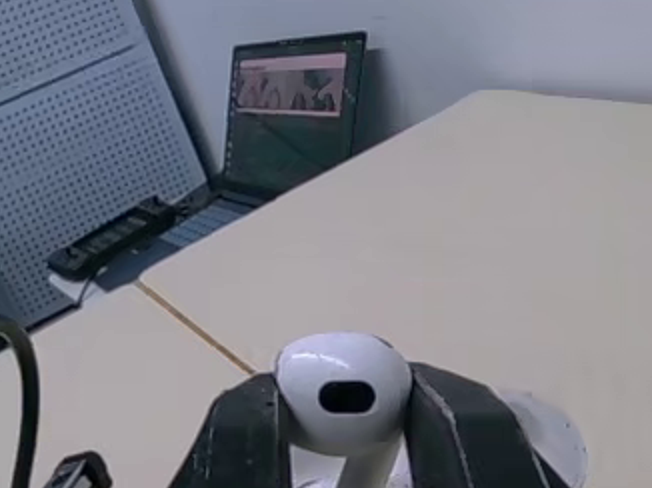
What's the camera's distance to the surface at x=533, y=365 (cm)? Return JSON. -> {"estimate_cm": 40.5}
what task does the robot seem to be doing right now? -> handling a smooth white object
Does the surface at x=485, y=389 lie farther from the camera than the surface at x=103, y=275? Return JSON. -> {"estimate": false}
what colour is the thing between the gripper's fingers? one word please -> white
At what distance from the camera does the spot at x=343, y=385 appear (cm)? Return JSON. -> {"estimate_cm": 9.4}
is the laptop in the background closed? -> no, the laptop is open with its screen lit.
Quick one: the surface at x=339, y=61 nearer the lens than the surface at x=205, y=457? Return JSON. -> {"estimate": false}
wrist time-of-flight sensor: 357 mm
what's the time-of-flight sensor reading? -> 357 mm
